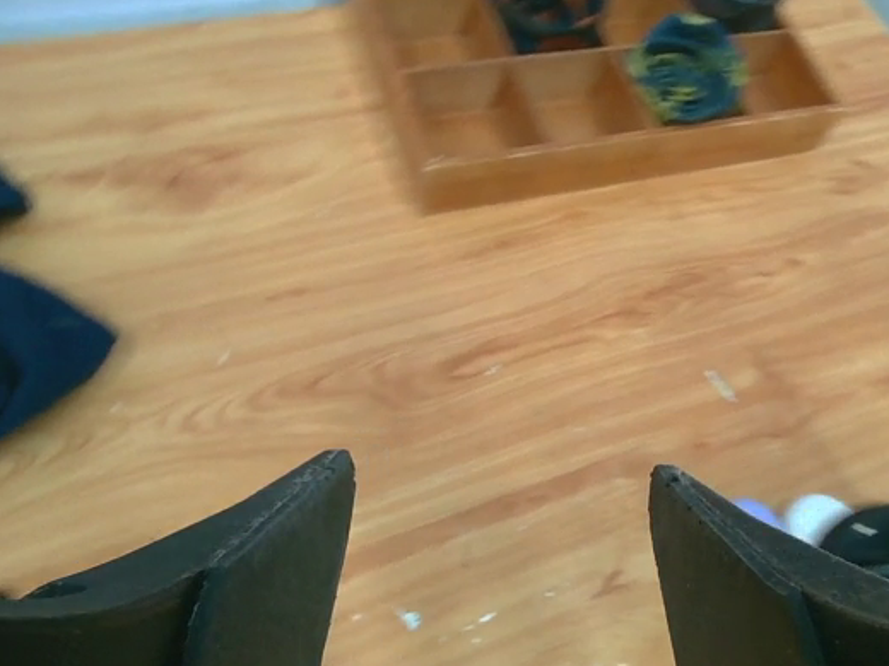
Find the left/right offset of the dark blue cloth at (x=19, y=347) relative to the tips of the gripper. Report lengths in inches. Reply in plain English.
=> The lateral offset of the dark blue cloth at (x=19, y=347) from the gripper fingertips is 10 inches left.
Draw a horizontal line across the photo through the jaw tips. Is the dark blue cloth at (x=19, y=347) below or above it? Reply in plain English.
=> In the photo, the dark blue cloth at (x=19, y=347) is above the jaw tips.
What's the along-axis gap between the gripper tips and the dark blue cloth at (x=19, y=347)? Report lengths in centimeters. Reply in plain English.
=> The fingertips would come level with the dark blue cloth at (x=19, y=347) after a forward move of 14 centimeters.
